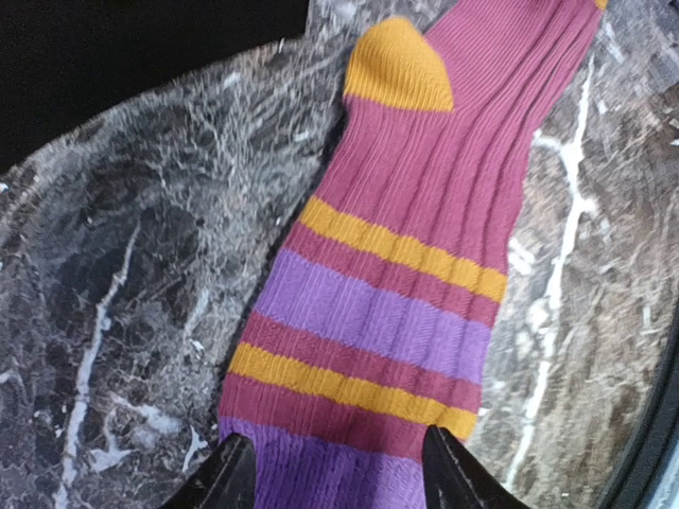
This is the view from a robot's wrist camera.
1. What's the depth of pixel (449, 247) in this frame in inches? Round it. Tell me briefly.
Somewhere near 5 inches.
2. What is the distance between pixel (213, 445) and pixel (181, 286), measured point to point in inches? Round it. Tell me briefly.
Straight line: 2 inches.
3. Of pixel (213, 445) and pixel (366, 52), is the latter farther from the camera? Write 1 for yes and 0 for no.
1
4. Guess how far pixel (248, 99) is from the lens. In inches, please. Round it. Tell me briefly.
It's roughly 5 inches from the lens.
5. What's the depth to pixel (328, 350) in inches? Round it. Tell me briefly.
Looks like 4 inches.
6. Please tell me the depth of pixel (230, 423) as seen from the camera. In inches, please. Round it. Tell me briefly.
About 4 inches from the camera.
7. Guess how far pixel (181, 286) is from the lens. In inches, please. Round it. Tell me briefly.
Around 5 inches.
